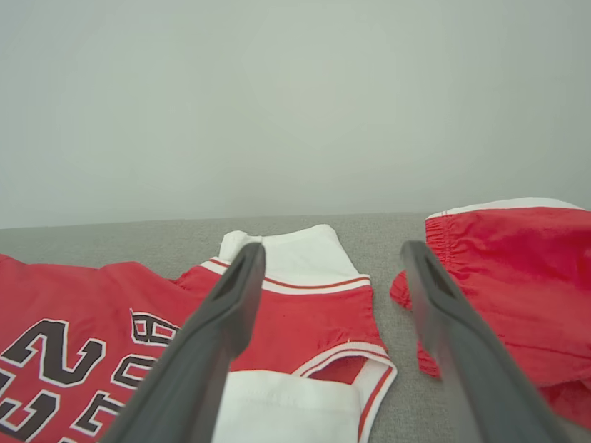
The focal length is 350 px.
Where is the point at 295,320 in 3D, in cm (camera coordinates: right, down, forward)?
(0.1, 7.3, 25.9)

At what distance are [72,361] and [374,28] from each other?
44.4 centimetres

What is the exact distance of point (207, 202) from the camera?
1.927 feet

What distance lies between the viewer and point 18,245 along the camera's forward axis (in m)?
0.452

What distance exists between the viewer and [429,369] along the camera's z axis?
207mm

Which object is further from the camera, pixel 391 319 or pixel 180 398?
pixel 391 319

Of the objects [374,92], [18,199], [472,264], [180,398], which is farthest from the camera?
[18,199]

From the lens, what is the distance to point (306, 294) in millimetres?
281

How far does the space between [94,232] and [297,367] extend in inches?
14.09

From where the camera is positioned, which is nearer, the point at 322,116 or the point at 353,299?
the point at 353,299

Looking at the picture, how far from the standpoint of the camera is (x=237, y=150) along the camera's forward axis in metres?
0.532

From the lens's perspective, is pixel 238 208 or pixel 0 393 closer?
pixel 0 393

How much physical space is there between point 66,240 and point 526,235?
488 mm

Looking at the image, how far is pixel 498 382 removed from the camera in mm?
61

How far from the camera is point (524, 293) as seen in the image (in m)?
0.190

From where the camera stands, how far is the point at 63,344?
26.6 cm

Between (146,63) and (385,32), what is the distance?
1.044 ft

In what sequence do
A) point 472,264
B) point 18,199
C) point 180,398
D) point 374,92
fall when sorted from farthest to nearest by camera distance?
point 18,199, point 374,92, point 472,264, point 180,398

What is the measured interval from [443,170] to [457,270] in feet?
0.914

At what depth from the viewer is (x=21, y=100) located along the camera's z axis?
0.536 m

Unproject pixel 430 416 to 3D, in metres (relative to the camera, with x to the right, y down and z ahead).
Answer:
(0.078, 0.113, 0.195)

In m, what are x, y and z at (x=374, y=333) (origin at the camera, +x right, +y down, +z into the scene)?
(0.056, 0.079, 0.243)

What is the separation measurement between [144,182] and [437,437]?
0.543m
